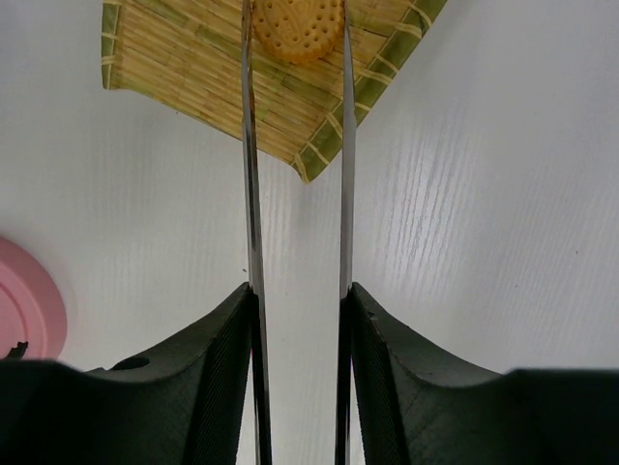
camera-to-spot at (x=566, y=334) distance (inches): 10.2
nearer of the spot at (x=570, y=66) and the spot at (x=228, y=397): spot at (x=228, y=397)
depth to the spot at (x=110, y=189) (inches): 9.7
direct distance the spot at (x=566, y=334)–the spot at (x=570, y=66) (inches): 6.8
Distance (the spot at (x=578, y=70), the spot at (x=228, y=397)) (inches): 9.9
deeper object, the spot at (x=272, y=380) vs the spot at (x=357, y=181): spot at (x=272, y=380)
point-to-point distance the spot at (x=110, y=189)–the spot at (x=272, y=380) (inches): 6.8
